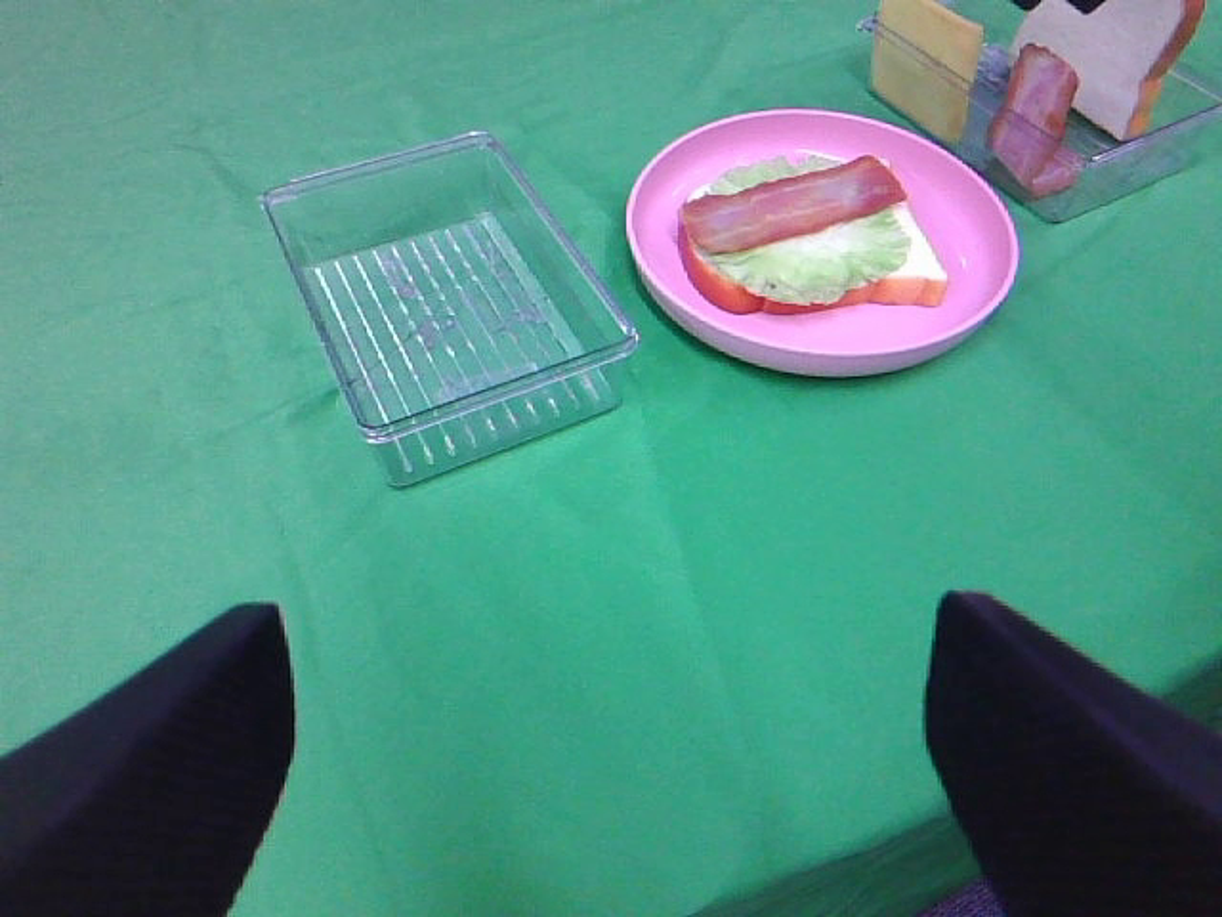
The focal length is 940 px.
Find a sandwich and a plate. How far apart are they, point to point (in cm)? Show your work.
Sandwich: at (812, 234), depth ≈ 51.8 cm
Plate: at (863, 339), depth ≈ 49.6 cm
Difference in the image plane ≈ 6.4 cm
Depth difference = 51.8 - 49.6 = 2.2 cm
Total distance = √(difference in the image plane² + depth difference²) = √(6.4² + 2.2²) = 6.8 cm
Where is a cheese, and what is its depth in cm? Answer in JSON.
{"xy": [927, 48], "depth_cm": 59.2}
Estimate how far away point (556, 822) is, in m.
0.345
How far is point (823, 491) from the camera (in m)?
0.439
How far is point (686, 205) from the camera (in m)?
0.525
